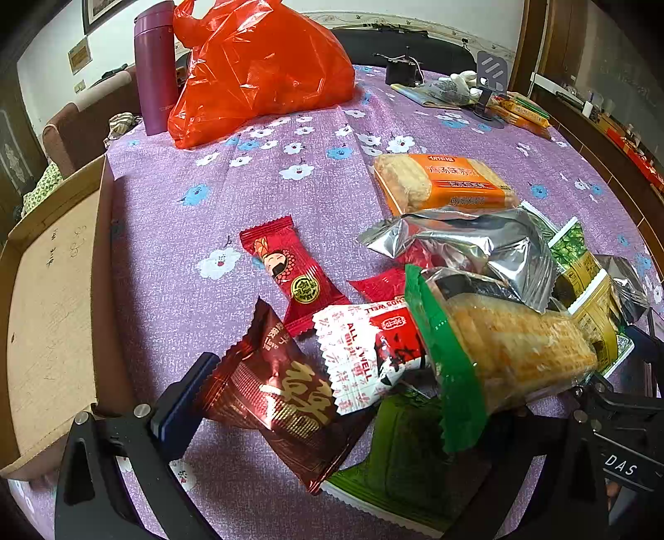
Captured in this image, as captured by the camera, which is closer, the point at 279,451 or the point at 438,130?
the point at 279,451

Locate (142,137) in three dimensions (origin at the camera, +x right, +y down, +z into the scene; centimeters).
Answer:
(-29.0, -21.9, 26.5)

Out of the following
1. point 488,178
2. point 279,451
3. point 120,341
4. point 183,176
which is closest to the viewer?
point 279,451

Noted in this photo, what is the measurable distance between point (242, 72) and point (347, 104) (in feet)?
0.470

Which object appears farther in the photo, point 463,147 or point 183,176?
point 463,147

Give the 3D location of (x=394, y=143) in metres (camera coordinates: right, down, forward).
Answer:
(0.061, -0.130, 0.215)

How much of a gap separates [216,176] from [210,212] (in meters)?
0.049

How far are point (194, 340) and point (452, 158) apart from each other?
22.4 cm

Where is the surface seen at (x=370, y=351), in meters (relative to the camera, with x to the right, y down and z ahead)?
(0.014, 0.025, 0.087)

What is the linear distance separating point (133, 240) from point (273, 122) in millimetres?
197

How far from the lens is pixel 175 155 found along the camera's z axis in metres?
0.223

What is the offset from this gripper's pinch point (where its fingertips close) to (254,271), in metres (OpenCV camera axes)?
(-0.043, -0.039, 0.010)

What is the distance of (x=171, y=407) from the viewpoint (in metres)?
0.066

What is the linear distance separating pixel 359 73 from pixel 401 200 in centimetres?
45.5

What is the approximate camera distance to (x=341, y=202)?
172 millimetres

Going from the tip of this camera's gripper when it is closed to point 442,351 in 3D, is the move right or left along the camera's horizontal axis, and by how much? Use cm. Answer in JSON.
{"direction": "right", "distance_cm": 3.3}

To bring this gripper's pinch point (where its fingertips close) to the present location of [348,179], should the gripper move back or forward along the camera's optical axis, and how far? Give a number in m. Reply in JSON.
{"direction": "forward", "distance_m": 0.055}

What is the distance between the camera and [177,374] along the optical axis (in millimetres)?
106

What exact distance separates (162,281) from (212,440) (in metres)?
0.101

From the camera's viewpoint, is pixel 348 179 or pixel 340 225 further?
pixel 348 179

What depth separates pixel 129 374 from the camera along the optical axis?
0.101 metres

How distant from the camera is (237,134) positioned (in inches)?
9.28

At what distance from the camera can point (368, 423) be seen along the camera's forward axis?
0.312 ft

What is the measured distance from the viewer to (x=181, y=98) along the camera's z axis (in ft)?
0.660

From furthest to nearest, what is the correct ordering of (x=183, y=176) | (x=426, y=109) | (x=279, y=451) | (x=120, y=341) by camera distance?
(x=426, y=109) → (x=183, y=176) → (x=120, y=341) → (x=279, y=451)

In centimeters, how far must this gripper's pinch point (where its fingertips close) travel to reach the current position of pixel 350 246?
5.9

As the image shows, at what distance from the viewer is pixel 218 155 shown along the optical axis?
213mm
